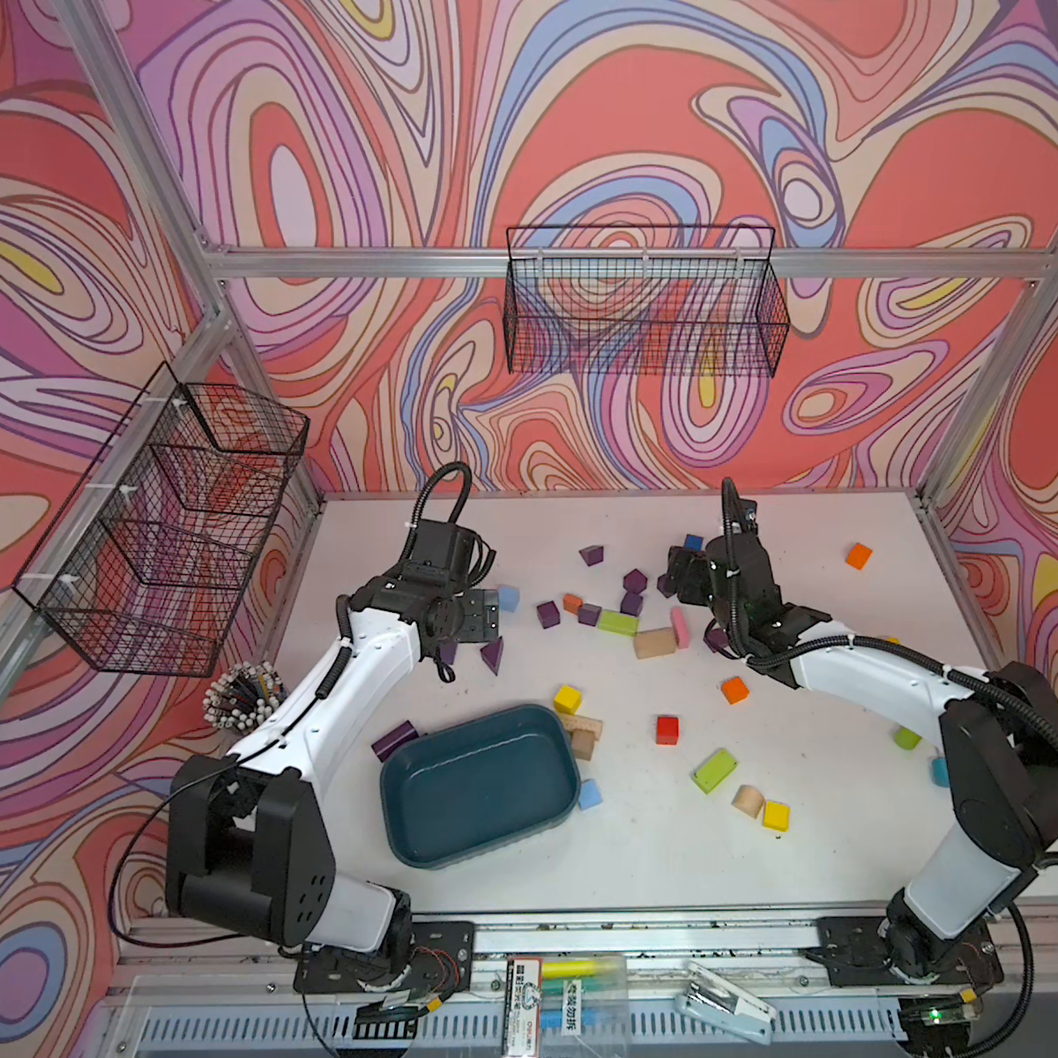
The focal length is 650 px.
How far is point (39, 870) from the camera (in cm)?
64.8
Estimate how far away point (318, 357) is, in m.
1.039
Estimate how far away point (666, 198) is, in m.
0.877
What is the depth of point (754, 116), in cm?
80.3
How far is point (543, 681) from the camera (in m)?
0.983
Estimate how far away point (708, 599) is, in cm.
78.9
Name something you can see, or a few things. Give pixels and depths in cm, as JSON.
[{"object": "natural wood block", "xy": [651, 644], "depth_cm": 101.7}, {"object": "round wood brick", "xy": [748, 799], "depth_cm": 86.1}, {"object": "yellow cube brick", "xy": [777, 817], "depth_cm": 85.0}, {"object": "lime green long brick", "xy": [626, 625], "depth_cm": 104.0}]
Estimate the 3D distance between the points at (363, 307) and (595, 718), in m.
0.706
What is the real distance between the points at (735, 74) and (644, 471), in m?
0.626
